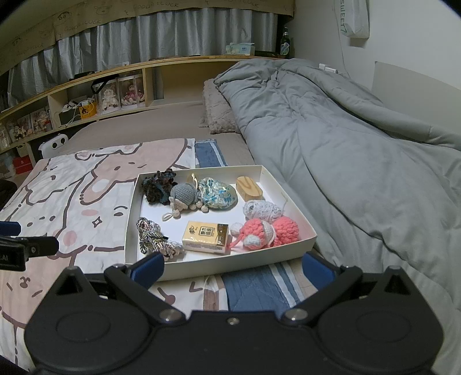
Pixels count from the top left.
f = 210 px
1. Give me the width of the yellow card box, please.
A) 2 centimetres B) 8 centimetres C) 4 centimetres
B)
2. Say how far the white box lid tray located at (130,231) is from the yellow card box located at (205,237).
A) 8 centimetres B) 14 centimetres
B)
